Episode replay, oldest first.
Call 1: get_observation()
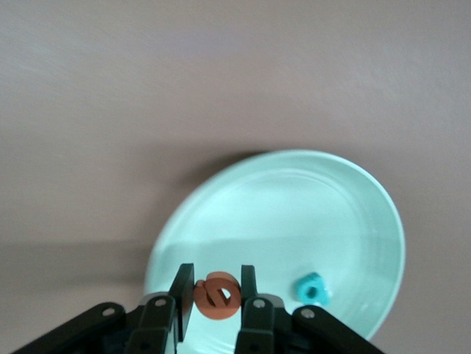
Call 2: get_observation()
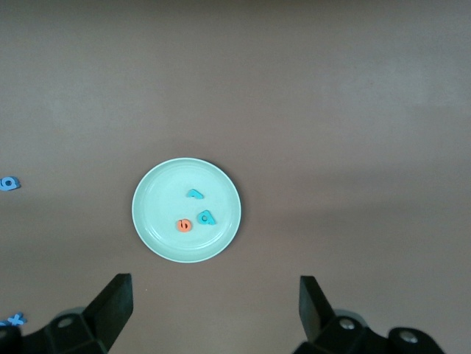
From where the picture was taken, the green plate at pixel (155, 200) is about 54 cm away.
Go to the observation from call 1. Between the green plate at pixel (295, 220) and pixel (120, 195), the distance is 13 cm.
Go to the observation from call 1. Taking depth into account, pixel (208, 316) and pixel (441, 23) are 26 cm apart.
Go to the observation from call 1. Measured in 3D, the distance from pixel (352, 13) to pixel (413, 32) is 5 cm.
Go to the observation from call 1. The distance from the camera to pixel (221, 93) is 19 cm.
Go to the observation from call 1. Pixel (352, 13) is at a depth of 20 cm.
